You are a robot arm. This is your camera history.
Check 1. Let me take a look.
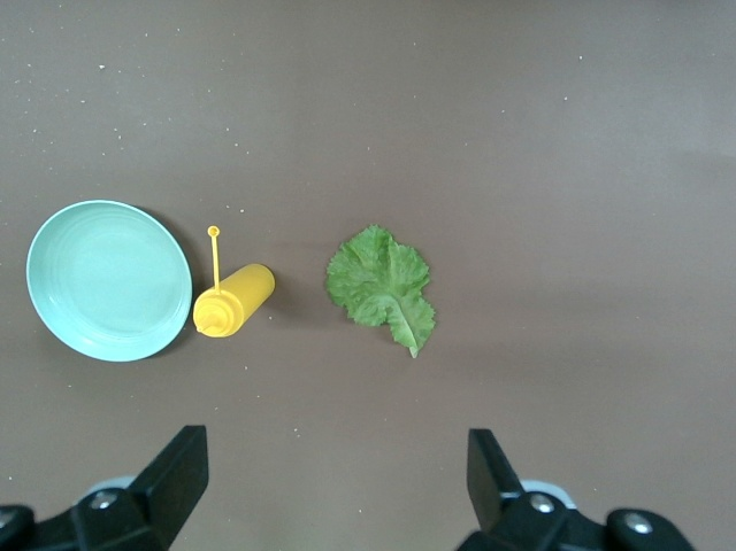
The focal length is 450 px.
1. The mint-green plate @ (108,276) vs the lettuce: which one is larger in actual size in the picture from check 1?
the mint-green plate
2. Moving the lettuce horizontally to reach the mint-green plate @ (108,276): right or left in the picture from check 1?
left
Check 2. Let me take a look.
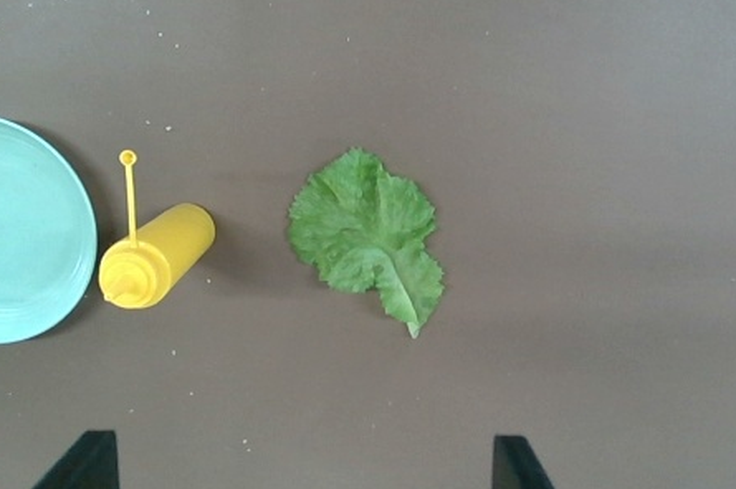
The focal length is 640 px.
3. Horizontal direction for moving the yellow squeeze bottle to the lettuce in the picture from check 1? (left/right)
right
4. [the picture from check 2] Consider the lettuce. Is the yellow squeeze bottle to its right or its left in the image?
left
